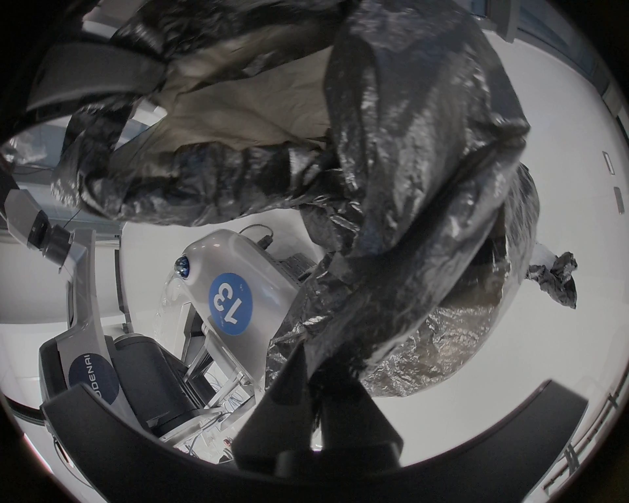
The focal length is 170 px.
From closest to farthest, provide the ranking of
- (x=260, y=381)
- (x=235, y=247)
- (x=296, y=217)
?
(x=260, y=381) → (x=235, y=247) → (x=296, y=217)

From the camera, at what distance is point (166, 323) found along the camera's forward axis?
1.242 feet

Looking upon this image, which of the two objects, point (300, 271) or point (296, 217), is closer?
point (300, 271)

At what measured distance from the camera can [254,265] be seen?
0.259 metres

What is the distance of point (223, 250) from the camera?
0.275m

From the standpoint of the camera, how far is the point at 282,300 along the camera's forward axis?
0.753ft

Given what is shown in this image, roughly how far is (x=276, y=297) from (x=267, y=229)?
33.9cm

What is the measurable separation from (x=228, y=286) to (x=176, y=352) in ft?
1.308

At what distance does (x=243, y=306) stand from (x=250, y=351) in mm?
70

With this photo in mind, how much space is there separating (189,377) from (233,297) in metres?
0.386

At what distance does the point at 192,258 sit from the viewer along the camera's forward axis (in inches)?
10.91

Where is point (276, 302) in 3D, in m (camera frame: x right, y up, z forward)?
(-0.053, -0.071, 0.228)

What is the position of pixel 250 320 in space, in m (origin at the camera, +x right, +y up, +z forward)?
(-0.090, -0.097, 0.223)

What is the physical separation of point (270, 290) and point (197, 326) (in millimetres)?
323

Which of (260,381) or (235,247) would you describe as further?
(235,247)

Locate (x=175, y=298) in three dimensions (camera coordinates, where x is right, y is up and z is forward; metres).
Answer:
(-0.346, -0.117, 0.341)

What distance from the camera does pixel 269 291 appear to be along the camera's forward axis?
0.234 metres

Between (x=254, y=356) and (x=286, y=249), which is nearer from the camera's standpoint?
(x=254, y=356)

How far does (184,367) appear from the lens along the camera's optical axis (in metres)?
0.355

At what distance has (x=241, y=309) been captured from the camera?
0.752ft

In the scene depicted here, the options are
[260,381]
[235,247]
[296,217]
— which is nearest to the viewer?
[260,381]

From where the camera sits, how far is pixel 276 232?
1.681 feet
